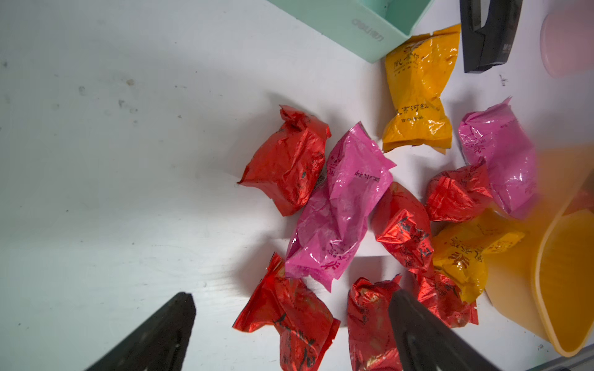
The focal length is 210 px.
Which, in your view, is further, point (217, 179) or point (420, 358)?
point (217, 179)

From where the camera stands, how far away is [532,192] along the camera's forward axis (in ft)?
0.711

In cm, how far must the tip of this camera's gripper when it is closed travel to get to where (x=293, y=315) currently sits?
6.3

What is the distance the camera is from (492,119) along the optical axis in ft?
0.744

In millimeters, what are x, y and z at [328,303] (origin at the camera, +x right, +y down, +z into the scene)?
(32, 109, 201)

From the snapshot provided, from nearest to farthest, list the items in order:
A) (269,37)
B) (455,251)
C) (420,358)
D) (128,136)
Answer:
1. (420,358)
2. (128,136)
3. (269,37)
4. (455,251)

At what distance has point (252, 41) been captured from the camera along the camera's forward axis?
169 millimetres

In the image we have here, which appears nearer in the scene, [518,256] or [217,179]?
[217,179]

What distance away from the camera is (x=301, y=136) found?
14.7 centimetres

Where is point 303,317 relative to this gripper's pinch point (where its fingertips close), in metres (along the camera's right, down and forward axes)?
(0.006, 0.043, 0.059)

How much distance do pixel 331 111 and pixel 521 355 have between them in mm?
458

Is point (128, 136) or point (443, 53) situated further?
point (443, 53)

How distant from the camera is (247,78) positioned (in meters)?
0.169

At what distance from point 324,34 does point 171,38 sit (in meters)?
0.126

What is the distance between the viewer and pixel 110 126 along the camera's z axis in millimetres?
140

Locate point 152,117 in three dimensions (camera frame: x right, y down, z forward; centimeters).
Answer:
(-10.1, -4.4, 14.8)

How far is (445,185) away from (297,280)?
0.167m

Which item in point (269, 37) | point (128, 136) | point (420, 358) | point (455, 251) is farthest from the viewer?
point (455, 251)

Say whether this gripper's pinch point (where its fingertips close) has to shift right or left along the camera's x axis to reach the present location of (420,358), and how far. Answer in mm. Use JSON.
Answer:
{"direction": "right", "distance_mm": 48}

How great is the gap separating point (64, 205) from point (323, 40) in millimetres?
228

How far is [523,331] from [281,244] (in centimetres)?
41.8

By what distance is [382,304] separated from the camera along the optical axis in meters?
0.181

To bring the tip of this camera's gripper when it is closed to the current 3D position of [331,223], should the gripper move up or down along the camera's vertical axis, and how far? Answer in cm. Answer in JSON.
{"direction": "up", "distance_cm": 2.1}

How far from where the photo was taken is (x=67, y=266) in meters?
0.135

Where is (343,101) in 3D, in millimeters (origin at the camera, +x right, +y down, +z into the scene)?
(46, -73, 200)

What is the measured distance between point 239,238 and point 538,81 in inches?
18.71

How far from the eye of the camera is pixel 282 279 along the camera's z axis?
0.155m
